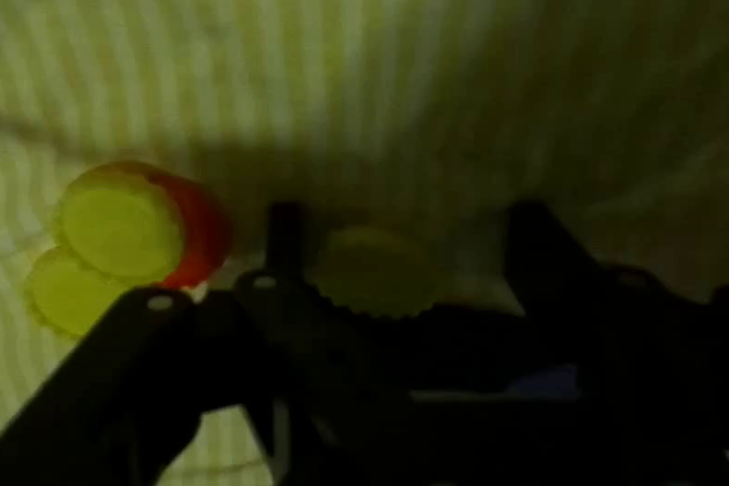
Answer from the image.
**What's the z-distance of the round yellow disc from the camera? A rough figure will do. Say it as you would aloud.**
Six inches.

